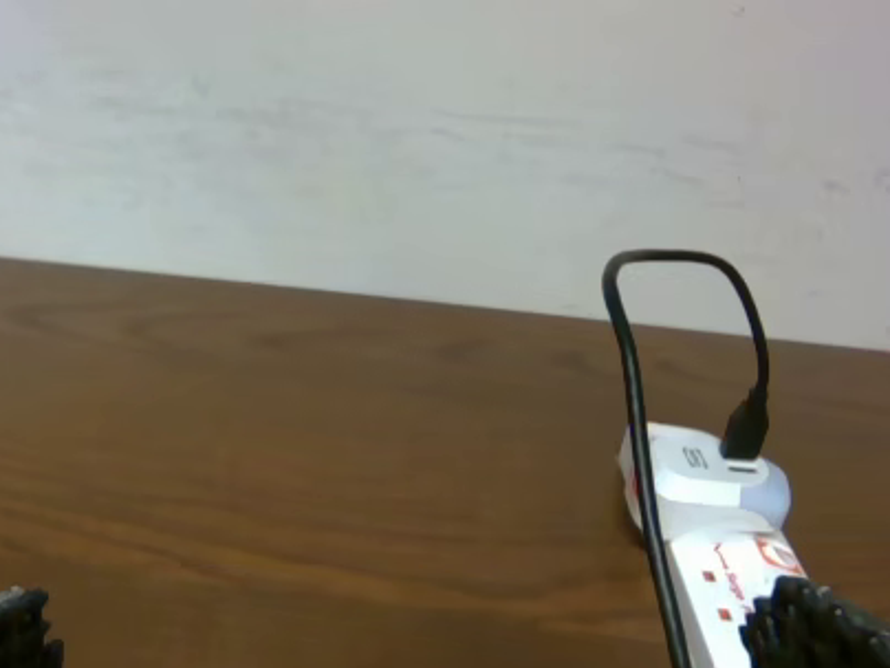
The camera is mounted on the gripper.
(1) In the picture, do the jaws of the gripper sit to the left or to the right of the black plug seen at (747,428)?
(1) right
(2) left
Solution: 2
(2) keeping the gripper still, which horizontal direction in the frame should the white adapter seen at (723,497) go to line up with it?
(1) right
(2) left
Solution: 2
